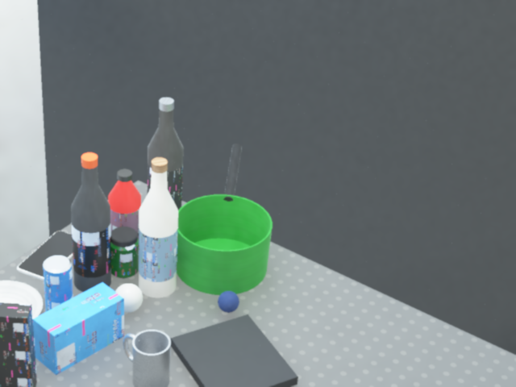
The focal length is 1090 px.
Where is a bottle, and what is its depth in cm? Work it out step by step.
Pixel: (91, 230)
Endpoints: (72, 222), (110, 221)
Size in pixels = √((110 − 72)² + (222 − 221)²) = 38 px
Physical size ≈ 7.3 cm
Depth = focal length × physical size ÷ size in pixels = 1090 × 7.3 ÷ 38 = 209.4 cm
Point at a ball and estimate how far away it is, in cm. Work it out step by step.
Pixel: (228, 301)
Endpoints: (221, 294), (236, 309)
Size in pixels = √((236 − 221)² + (309 − 294)²) = 21 px
Physical size ≈ 4.2 cm
Depth = focal length × physical size ÷ size in pixels = 1090 × 4.2 ÷ 21 = 218.0 cm
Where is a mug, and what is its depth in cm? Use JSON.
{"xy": [149, 358], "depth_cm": 193.3}
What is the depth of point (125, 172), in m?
2.232
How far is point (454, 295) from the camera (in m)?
3.537
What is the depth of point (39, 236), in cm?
284.9
